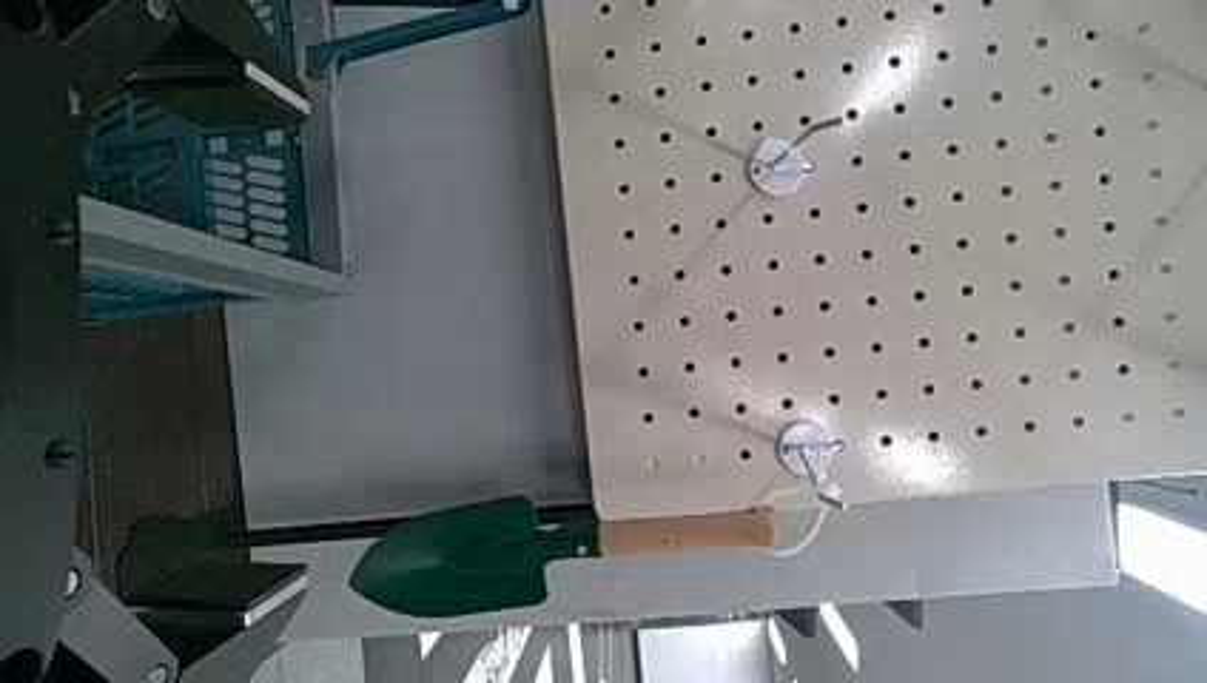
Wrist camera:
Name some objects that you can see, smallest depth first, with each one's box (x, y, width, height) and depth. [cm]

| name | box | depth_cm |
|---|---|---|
| teal plastic basket | [83, 0, 227, 319] | 32.7 |
| white pegboard | [547, 0, 660, 518] | 37.5 |
| white hook | [777, 421, 68, 88] | 38.0 |

